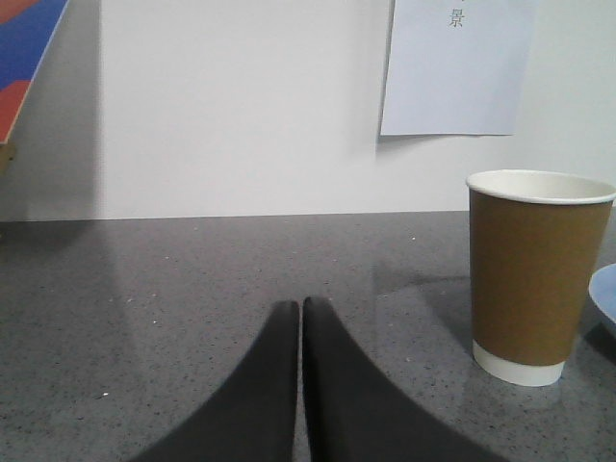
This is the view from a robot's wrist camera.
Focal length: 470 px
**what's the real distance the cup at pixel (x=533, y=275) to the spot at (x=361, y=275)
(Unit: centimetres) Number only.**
21.0

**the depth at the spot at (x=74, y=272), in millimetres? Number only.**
486

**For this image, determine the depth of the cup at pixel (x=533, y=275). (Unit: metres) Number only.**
0.286

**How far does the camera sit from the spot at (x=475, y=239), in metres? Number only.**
0.317

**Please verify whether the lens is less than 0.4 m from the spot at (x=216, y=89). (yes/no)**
No.

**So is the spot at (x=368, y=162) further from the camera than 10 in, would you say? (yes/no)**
Yes.

